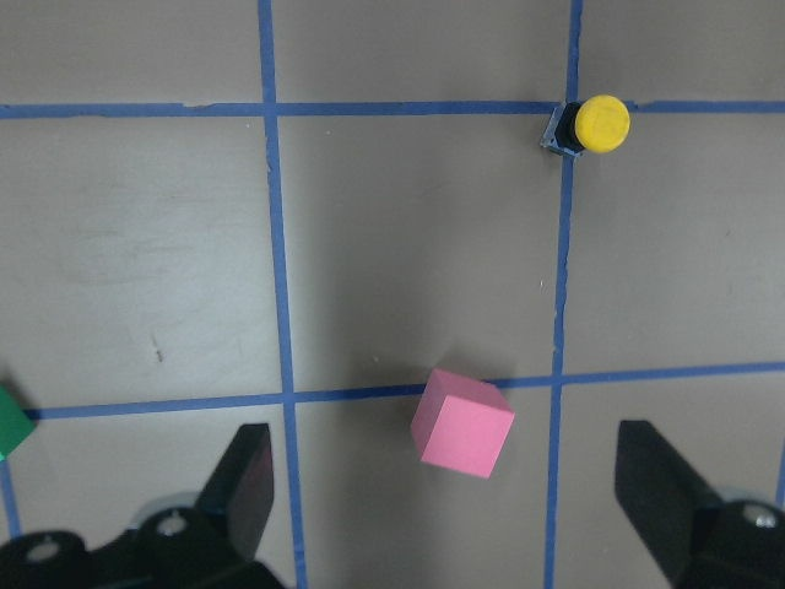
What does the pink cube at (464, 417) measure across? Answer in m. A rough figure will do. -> Best guess: 0.08 meters.
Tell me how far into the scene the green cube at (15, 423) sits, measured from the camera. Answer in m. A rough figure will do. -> 0.44 meters.
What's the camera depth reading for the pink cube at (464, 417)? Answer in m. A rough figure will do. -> Roughly 0.44 meters.
